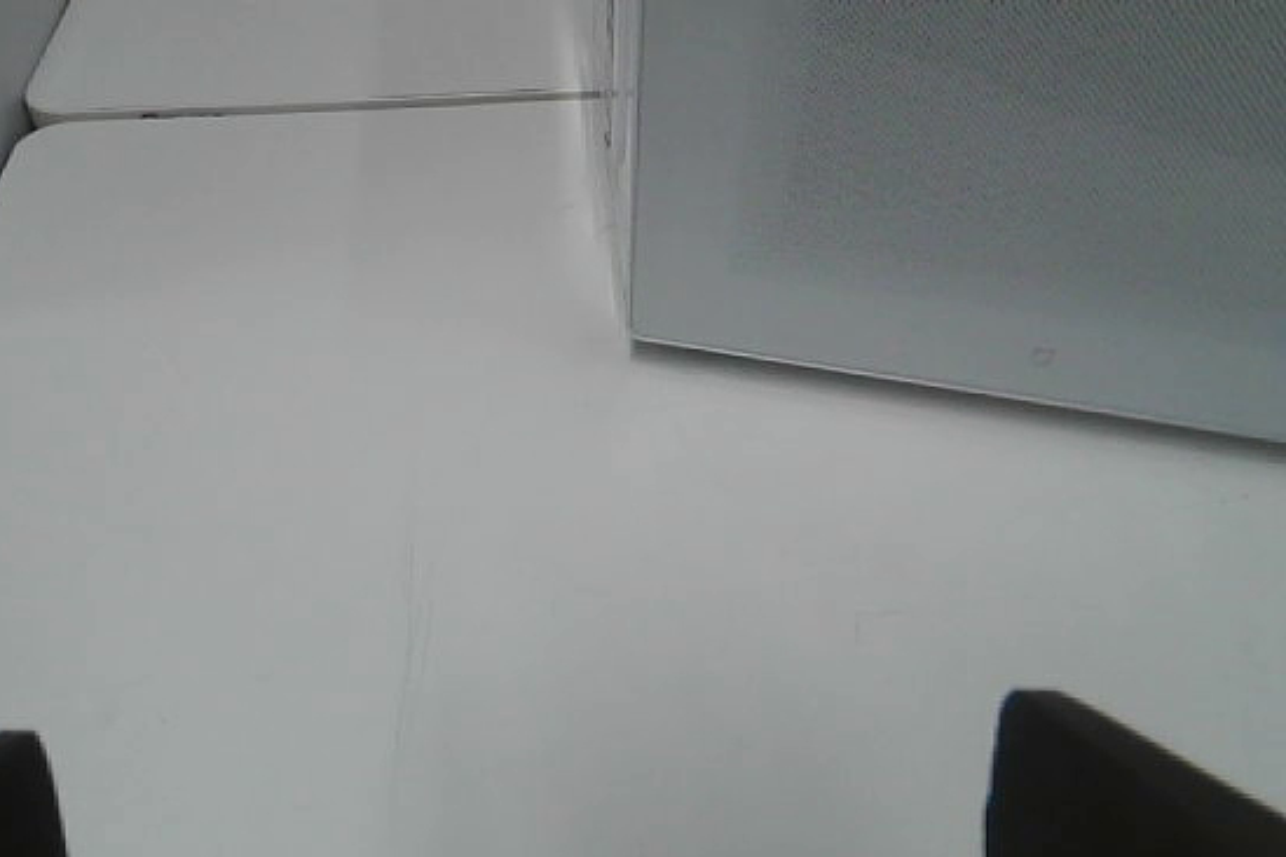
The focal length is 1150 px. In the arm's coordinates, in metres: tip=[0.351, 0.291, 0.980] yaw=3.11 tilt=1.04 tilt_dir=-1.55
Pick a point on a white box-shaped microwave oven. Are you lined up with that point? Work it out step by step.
White box-shaped microwave oven: at (992, 197)
Where the gripper would land if it went straight down: below the image
Offset right in the image ≈ 0.159 m
Offset up in the image ≈ 0.303 m
Image right, in the arm's axes = (cos(yaw), sin(yaw)) = (cos(3.11), sin(3.11)) = (-1.000, 0.032)
Image up, in the arm's axes = (-sin(yaw), cos(yaw)) = (-0.032, -1.000)
Move = offset right * image right + offset up * image up = 0.159 * (-1.000, 0.032) + 0.303 * (-0.032, -1.000) = (-0.169, -0.298) m
Goal = tip + move = (0.351, 0.291) + (-0.169, -0.298) = (0.182, -0.007) m
Length of the move = sqrt((-0.169)^2 + (-0.298)^2) = 0.343 m
Lined up (within 0.02 m)? 0.343 >= 0.02, so no
